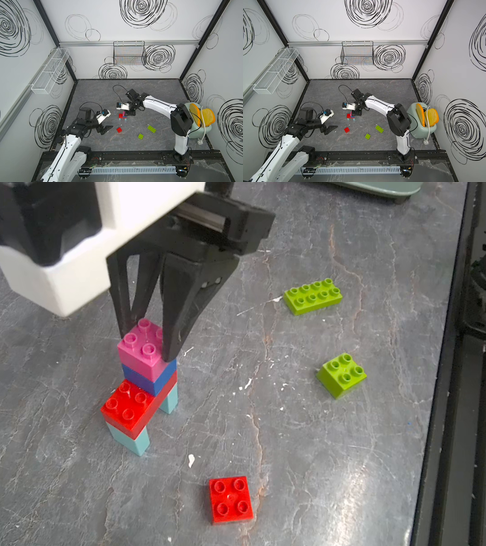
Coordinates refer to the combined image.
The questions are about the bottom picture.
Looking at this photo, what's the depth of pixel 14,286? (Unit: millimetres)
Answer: roughly 100 millimetres
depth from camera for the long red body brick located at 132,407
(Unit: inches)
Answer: roughly 8.7 inches
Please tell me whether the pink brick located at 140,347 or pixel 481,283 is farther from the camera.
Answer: pixel 481,283
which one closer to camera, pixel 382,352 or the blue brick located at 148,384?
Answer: the blue brick located at 148,384
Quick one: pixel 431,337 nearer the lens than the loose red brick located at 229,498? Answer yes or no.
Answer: no
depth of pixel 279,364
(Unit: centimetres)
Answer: roughly 34.2 centimetres
